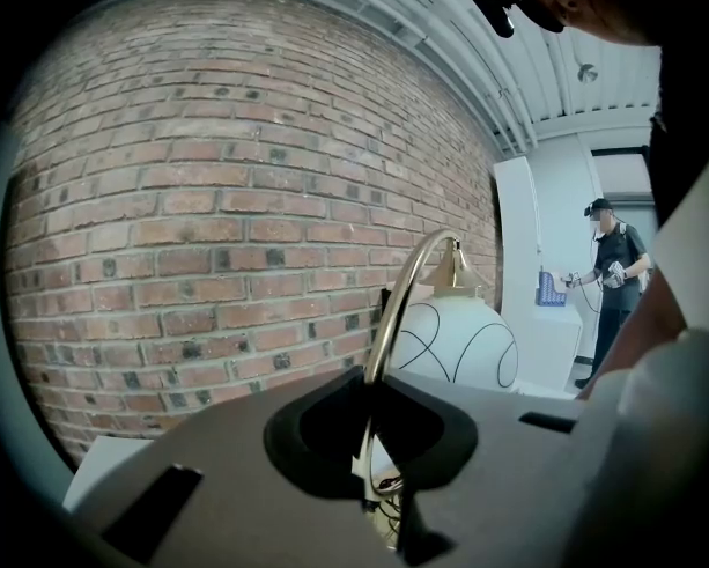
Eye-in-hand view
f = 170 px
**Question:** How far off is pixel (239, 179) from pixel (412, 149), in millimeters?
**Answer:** 596 millimeters

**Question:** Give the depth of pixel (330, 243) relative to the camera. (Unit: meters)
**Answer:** 0.414 meters

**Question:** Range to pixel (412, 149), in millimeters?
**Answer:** 545 millimeters

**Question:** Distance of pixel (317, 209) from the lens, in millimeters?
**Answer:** 387 millimeters

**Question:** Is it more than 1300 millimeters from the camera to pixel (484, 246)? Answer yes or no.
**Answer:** No

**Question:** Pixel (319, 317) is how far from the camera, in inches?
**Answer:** 16.2 inches

